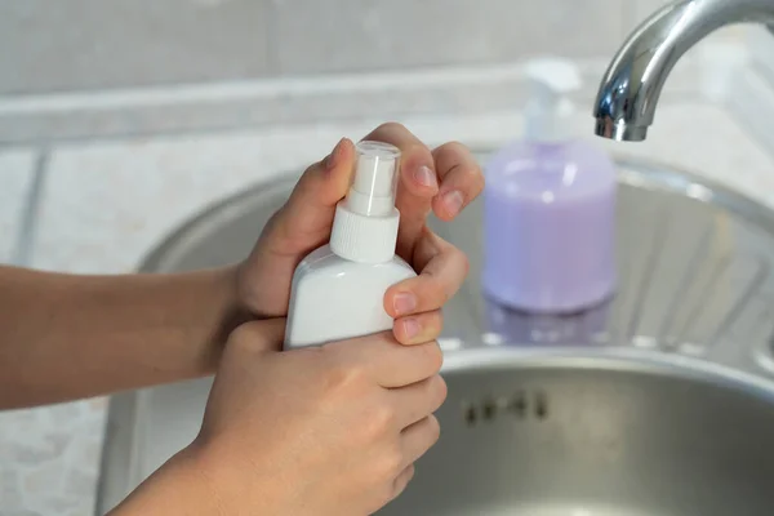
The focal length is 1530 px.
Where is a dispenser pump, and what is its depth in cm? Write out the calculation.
Pixel: (548, 208)
Opposite edges: (546, 311), (551, 58)
Apparent size = sqrt((551 - 546)**2 + (311 - 58)**2) = 253 px
True size ~ 15.0 cm
Depth = focal length * true size / apparent size = 1530 * 15.0 / 253 = 90.7 cm
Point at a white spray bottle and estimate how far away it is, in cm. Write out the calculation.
Pixel: (352, 258)
Opposite edges: (321, 343), (394, 147)
Apparent size = sqrt((394 - 321)**2 + (343 - 147)**2) = 209 px
True size ~ 8.8 cm
Depth = focal length * true size / apparent size = 1530 * 8.8 / 209 = 64.4 cm
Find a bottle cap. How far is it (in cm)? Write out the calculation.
Pixel: (369, 207)
Opposite edges: (359, 261), (381, 142)
Apparent size = sqrt((381 - 359)**2 + (261 - 142)**2) = 121 px
True size ~ 5.0 cm
Depth = focal length * true size / apparent size = 1530 * 5.0 / 121 = 63.2 cm
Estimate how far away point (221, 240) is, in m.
0.993
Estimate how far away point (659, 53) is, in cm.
68.6
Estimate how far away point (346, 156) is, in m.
0.648
